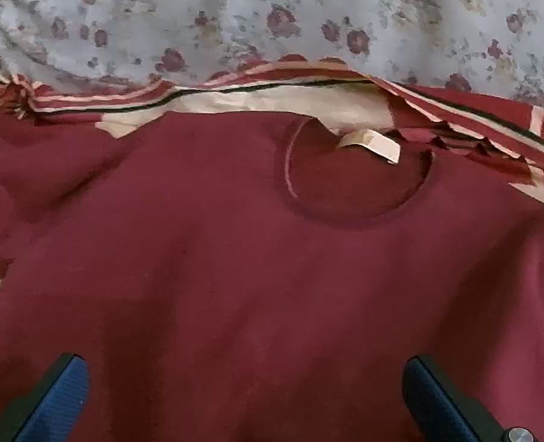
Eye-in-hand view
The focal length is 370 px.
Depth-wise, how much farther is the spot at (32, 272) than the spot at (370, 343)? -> 2.3 cm
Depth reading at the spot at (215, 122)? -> 28.3 cm
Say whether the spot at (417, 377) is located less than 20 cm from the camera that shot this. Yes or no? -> Yes
